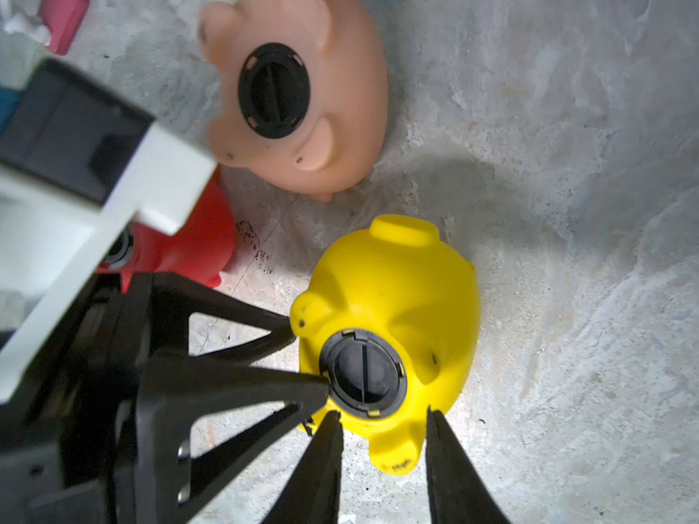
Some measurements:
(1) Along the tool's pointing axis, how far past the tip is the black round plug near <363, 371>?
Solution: 0.046 meters in the pointing direction.
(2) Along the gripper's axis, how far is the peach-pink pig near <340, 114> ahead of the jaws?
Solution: That'd be 0.107 meters.
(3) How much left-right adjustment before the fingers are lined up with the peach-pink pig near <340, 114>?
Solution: My estimate is 0.021 meters to the left.
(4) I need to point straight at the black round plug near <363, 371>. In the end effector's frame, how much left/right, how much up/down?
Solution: To center the black round plug near <363, 371> on the tool axis, the gripper moves 0.008 meters to the left and 0.026 meters down.
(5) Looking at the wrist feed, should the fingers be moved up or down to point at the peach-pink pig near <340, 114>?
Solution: Up, as the camera sees it.
